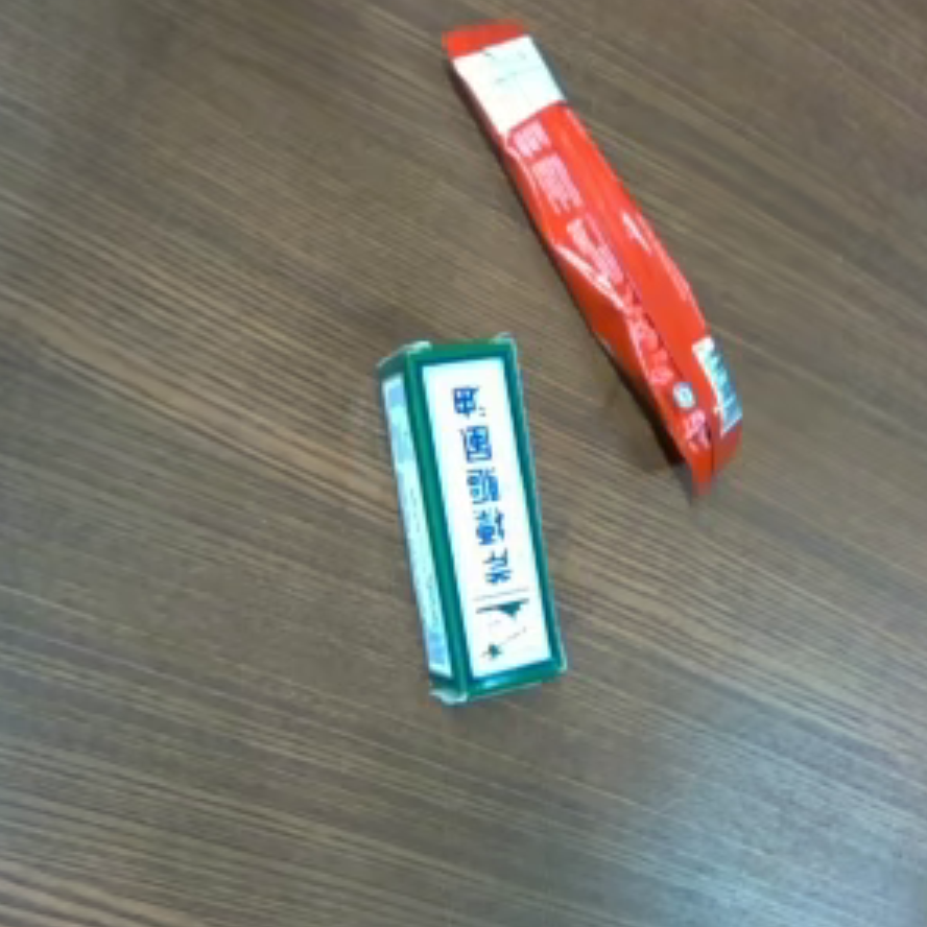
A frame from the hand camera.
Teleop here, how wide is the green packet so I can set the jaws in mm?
The physical width of the green packet comes out to 36 millimetres.
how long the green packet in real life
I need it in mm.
The length of the green packet is about 94 millimetres.
